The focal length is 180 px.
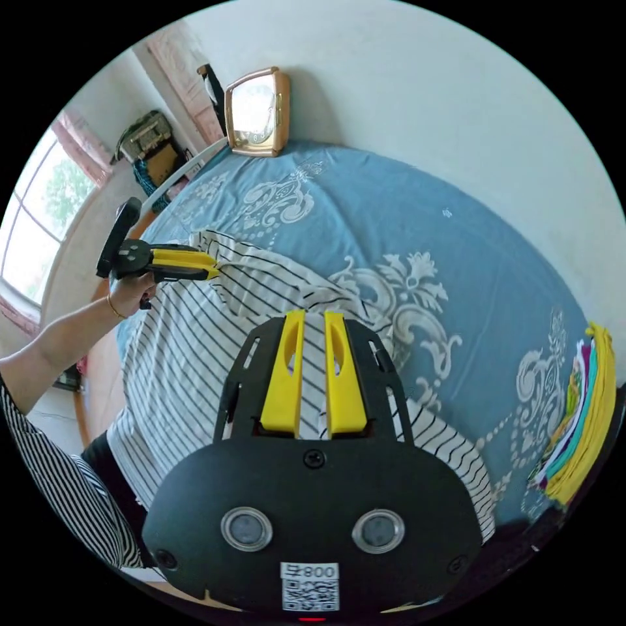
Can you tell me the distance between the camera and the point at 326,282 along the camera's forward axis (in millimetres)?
312

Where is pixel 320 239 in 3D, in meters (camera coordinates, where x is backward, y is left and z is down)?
(-0.352, -0.016, -0.161)

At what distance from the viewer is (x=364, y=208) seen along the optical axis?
1.167 ft

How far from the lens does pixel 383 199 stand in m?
0.353

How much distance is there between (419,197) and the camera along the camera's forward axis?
1.101ft

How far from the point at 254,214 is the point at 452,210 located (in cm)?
49.7

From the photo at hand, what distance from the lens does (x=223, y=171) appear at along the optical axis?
0.577 m

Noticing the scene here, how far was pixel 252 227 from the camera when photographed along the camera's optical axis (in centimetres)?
41.0

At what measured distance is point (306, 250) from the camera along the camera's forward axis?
0.351 meters

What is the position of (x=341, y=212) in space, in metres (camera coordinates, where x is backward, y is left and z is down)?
(-0.362, -0.063, -0.233)

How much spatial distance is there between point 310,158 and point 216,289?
1.695 ft

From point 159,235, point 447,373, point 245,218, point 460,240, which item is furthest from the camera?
point 159,235

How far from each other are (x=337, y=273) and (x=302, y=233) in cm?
13.0

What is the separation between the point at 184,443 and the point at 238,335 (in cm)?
26.3

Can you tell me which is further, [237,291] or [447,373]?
[237,291]

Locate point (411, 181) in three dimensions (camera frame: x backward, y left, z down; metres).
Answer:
(-0.357, -0.257, -0.357)

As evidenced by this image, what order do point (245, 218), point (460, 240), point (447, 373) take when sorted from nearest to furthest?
point (447, 373) → point (460, 240) → point (245, 218)

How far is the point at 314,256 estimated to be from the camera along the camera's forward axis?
342 millimetres

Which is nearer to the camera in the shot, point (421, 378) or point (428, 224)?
point (421, 378)

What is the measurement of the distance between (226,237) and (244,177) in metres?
0.322

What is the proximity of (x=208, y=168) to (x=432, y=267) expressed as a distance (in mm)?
1036

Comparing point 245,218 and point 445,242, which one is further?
point 245,218

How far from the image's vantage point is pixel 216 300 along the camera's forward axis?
0.353 metres
